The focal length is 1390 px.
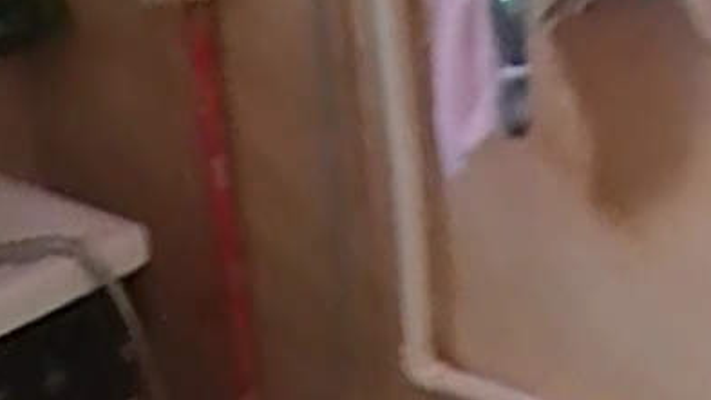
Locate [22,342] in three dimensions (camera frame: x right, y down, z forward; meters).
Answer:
(-0.255, 0.110, 1.052)

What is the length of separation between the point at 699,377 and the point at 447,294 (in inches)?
7.84

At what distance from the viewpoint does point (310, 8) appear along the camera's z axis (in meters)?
1.02

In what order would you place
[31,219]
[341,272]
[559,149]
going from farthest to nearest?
1. [31,219]
2. [341,272]
3. [559,149]

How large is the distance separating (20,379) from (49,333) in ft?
0.14

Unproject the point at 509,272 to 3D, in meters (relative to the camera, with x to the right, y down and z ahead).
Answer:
(0.115, 0.054, 1.046)

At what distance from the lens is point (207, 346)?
1.18m

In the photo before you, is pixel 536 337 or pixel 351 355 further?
pixel 351 355

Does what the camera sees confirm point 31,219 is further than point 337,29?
Yes

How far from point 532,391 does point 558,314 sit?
0.10m

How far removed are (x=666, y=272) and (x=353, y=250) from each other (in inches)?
10.84

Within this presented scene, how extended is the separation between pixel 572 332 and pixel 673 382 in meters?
0.09

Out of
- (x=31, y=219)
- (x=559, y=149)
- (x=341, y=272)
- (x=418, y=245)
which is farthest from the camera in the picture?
(x=31, y=219)

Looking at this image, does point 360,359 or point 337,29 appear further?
point 360,359

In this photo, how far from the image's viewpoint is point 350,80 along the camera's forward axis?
105.3 centimetres

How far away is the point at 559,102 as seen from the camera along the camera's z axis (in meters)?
0.93

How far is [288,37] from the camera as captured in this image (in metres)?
1.10

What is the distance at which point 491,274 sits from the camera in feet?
3.44

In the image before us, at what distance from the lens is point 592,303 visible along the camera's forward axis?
1.06 metres

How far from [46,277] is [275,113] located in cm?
24.1

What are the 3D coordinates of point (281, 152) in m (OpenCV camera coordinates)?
(-0.064, -0.041, 1.199)

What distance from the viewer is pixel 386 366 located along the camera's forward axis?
1184mm

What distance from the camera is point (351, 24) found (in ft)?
3.35
